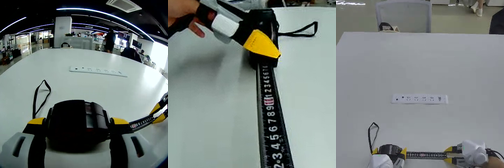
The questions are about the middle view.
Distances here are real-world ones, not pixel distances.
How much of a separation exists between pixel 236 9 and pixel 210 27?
7.4 cm

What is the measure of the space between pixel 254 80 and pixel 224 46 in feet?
0.54

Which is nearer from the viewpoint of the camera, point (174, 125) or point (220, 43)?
point (174, 125)

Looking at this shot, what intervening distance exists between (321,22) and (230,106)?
15.38 inches

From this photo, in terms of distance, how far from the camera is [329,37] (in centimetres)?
34.8

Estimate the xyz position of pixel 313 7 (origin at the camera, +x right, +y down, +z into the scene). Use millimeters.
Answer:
(252, -340, 657)

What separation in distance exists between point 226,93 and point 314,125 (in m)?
0.12

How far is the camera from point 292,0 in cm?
376.8

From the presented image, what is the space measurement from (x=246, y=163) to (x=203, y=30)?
486mm

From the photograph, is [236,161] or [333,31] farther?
[333,31]

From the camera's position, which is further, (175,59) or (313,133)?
(175,59)

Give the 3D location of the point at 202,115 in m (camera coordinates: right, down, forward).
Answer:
(-0.061, 0.037, 0.198)

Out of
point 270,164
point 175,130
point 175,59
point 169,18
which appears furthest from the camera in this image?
point 175,59

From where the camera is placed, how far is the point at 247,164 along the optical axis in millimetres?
138

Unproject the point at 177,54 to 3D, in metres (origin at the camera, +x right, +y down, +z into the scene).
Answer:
(-0.185, -0.074, 0.388)

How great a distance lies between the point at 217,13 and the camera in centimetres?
20.8

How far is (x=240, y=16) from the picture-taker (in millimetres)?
272

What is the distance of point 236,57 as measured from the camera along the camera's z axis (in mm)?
313

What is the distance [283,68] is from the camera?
25.8 centimetres

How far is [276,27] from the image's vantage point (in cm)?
24.8

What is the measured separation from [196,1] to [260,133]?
7.46 inches

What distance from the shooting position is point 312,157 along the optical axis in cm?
13.1

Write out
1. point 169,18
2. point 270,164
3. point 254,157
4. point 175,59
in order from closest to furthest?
point 270,164
point 254,157
point 169,18
point 175,59
